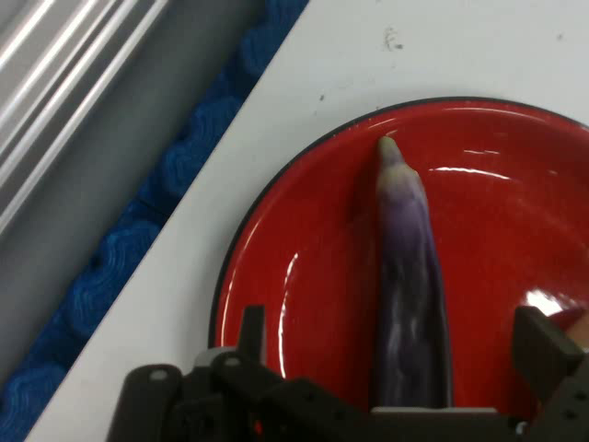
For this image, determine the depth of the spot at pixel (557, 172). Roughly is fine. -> 30 cm.
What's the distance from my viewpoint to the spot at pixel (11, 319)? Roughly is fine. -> 52 cm.
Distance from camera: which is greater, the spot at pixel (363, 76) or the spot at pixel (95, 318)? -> The spot at pixel (95, 318).
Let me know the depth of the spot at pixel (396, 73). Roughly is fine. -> 33 cm.
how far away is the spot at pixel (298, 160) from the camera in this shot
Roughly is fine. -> 30 cm.
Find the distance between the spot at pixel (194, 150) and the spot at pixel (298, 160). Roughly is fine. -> 31 cm.
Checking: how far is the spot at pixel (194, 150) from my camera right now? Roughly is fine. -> 59 cm.
